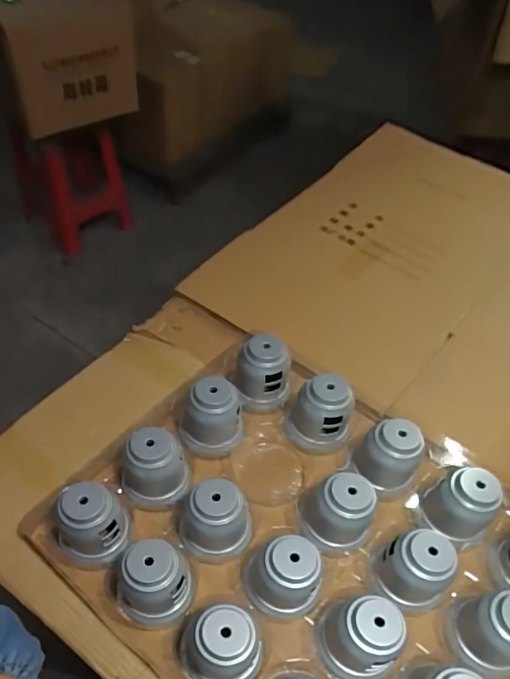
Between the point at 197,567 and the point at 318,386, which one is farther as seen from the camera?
the point at 318,386

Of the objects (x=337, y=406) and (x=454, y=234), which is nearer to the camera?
(x=337, y=406)

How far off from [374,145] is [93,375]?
0.807m

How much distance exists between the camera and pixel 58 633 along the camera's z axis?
1.508ft

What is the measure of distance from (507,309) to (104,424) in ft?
2.238

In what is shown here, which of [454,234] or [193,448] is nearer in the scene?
[193,448]

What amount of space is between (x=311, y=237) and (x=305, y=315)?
0.579 feet

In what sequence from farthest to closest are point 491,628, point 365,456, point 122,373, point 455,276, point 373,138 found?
1. point 373,138
2. point 455,276
3. point 122,373
4. point 365,456
5. point 491,628

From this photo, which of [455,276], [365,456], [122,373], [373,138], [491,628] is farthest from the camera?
[373,138]

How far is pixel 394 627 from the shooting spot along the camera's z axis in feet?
1.359

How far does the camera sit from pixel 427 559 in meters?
0.475

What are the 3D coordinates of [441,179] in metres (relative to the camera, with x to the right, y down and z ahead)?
(0.346, -0.264, 1.113)

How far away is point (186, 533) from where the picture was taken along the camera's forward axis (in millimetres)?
530

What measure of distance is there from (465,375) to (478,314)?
0.117 metres

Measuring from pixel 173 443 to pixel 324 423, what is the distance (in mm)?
199

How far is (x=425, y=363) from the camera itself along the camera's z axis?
0.860 metres

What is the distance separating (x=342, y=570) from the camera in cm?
52.9

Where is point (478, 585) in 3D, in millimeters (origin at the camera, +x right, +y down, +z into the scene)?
(265, 293, 529)

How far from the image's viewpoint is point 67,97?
1787mm

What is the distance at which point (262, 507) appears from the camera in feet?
1.926

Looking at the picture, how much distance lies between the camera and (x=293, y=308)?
44.87 inches

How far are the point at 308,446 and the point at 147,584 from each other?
300 mm

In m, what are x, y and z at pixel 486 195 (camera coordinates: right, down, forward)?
(0.425, -0.229, 1.091)
